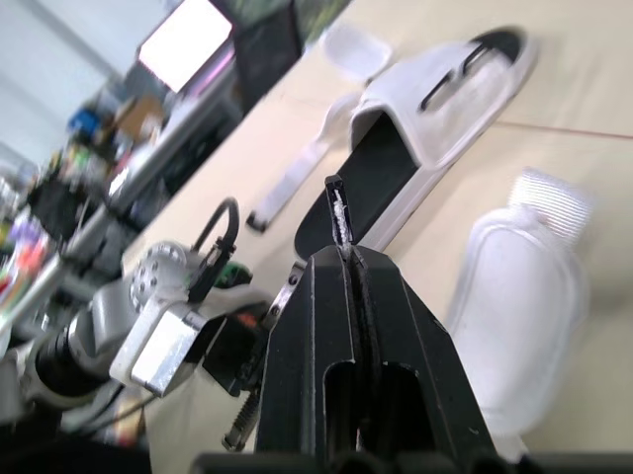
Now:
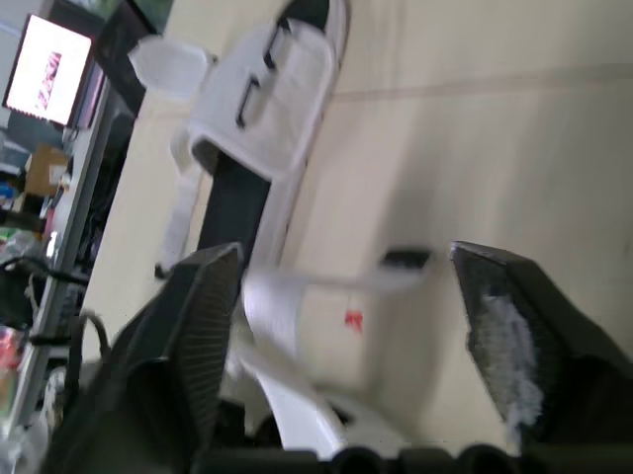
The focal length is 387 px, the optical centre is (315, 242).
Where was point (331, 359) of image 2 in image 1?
hidden
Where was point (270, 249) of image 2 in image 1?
[390, 225]
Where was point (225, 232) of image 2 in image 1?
[351, 197]
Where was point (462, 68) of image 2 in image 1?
out of view
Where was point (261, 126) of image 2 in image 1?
[435, 117]
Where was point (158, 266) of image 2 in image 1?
[253, 215]
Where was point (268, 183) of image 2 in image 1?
[416, 168]
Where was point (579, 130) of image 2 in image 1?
out of view
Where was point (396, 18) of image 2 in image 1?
[585, 75]
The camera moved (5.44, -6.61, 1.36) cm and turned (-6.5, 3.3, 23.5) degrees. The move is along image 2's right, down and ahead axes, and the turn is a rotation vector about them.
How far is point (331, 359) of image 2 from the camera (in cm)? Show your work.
Match in image 1: hidden, so can't triangulate
Depth by eye ≈ 21.6 cm
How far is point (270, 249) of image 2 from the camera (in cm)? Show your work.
Match in image 1: (390, 225)
Lens distortion: small
Corrected for the turn = (390, 225) rotated by (6.5, -3.3, -23.5) degrees = (347, 158)
Shift in y = 158 - 249 = -91 px
Pixels from centre = 158 - 242 = -84 px
Depth = (focal length · move down - pixels from centre · move ahead) / shift = (387 · (-6.61) - (-84) · 1.36) / (-91) = (-2558.07 - (-114.24)) / (-91) = -2443.83 / (-91) = 26.9 cm
